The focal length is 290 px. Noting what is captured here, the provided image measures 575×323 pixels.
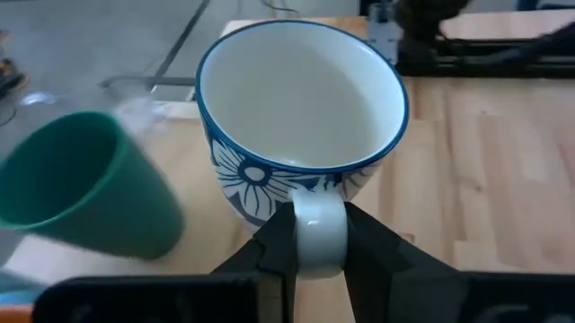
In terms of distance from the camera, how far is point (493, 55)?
464mm

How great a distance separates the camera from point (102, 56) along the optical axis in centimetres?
222.3

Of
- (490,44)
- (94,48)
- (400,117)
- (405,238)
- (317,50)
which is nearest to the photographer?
(400,117)

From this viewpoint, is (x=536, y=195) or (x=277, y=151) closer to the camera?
(x=277, y=151)

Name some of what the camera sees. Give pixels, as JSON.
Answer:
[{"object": "dark green cup", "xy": [85, 194]}]

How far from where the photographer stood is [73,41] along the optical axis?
2430 mm

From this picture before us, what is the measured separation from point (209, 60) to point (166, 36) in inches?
97.49

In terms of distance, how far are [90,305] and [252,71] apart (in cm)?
12.7

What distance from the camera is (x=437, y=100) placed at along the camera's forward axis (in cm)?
46.0

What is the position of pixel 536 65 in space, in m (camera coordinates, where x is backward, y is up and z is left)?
(-0.446, 0.154, -0.383)

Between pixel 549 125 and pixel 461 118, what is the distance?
0.111 m

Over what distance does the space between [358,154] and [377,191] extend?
265mm

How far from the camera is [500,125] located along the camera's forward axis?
1.363 feet

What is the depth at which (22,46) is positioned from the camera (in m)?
2.532

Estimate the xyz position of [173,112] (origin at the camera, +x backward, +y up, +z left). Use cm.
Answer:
(-54.5, 9.7, 21.9)

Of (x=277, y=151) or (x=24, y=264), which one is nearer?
(x=277, y=151)

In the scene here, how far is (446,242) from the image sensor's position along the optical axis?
34.0cm

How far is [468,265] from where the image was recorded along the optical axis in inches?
12.70
